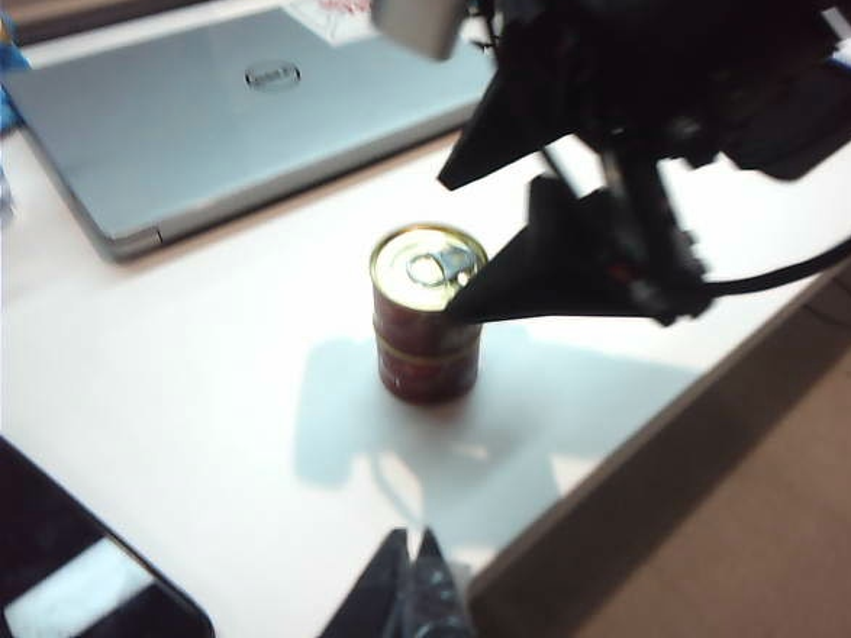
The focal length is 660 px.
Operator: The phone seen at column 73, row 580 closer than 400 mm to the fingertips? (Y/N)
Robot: Y
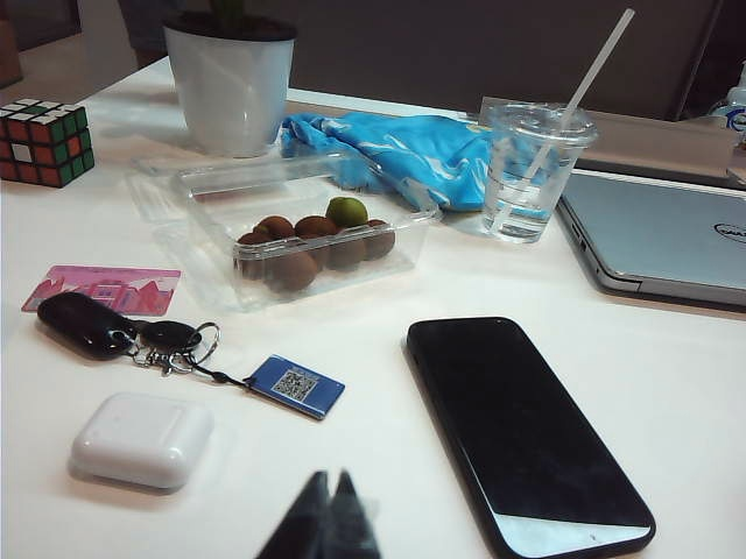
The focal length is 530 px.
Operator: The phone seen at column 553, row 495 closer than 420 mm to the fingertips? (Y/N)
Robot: Y
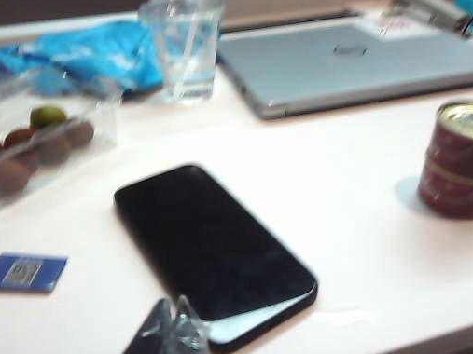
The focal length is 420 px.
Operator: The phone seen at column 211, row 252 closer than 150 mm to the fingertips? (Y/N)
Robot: N
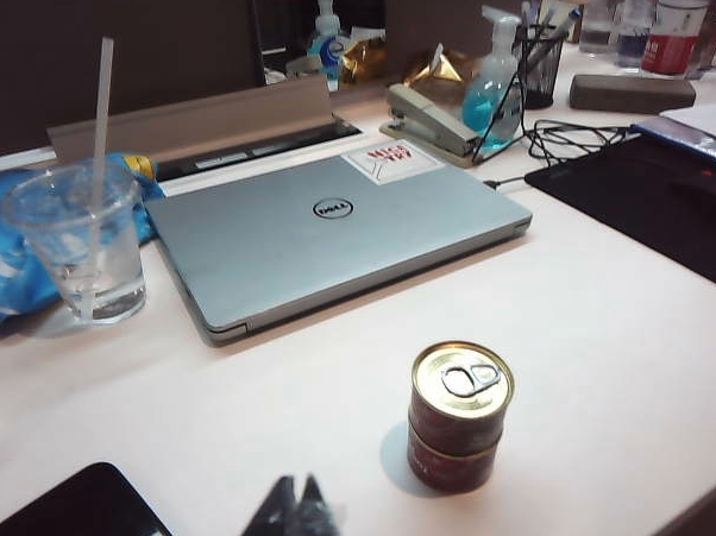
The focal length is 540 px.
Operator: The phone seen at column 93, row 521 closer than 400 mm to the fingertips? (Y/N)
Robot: Y
